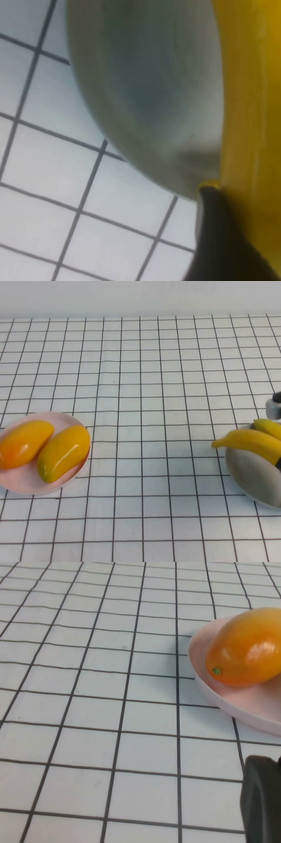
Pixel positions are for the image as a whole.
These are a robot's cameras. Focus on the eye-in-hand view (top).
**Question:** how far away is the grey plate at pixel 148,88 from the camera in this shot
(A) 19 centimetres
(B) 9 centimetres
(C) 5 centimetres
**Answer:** A

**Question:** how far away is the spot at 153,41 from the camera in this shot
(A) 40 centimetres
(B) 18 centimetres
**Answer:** B

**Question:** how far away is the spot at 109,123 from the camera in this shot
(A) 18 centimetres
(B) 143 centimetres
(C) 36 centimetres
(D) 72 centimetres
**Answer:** A

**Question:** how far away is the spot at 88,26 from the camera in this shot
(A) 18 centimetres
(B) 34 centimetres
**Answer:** A

